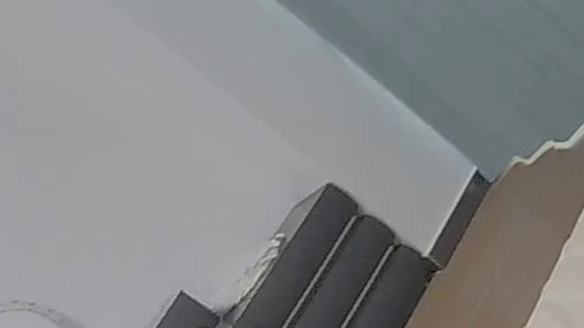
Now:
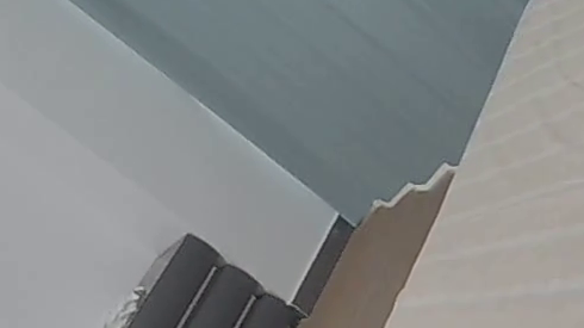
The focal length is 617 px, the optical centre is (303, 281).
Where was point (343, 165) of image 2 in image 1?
[485, 120]
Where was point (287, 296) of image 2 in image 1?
[424, 248]
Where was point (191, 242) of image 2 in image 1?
[331, 192]
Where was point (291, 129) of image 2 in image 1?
[434, 82]
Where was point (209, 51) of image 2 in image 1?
[354, 3]
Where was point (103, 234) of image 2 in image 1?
[244, 182]
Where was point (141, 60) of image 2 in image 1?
[284, 11]
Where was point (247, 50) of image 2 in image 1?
[393, 2]
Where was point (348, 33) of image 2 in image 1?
out of view
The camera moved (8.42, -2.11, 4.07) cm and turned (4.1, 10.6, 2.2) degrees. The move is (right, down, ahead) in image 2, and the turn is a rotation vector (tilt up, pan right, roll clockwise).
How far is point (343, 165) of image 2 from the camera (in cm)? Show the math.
In image 1: (485, 120)
Lens distortion: too large to triangulate
Depth by eye ≈ 228.0 cm
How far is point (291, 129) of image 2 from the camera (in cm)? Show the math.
In image 1: (434, 82)
Lens distortion: too large to triangulate
Depth by eye ≈ 222.4 cm
